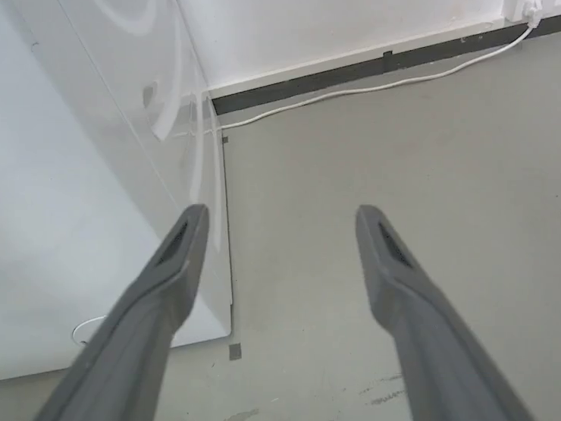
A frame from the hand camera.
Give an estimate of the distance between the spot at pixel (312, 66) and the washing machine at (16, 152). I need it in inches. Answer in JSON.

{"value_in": 27.9}

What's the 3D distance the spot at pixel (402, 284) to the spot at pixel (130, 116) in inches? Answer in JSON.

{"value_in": 11.8}

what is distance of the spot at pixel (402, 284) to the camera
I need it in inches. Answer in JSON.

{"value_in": 3.5}

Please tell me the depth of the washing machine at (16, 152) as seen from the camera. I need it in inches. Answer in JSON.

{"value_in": 9.7}

